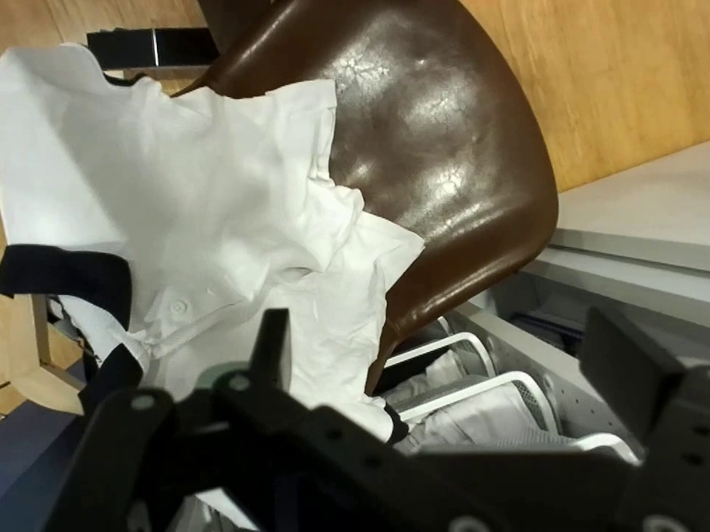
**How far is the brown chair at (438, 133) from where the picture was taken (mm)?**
829 mm

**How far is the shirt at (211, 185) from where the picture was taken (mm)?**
542 mm

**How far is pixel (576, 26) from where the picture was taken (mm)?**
1299 mm

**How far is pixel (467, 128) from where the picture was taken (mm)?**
834 mm

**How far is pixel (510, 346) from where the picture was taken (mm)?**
788 mm

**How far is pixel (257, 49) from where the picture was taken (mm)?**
774 mm

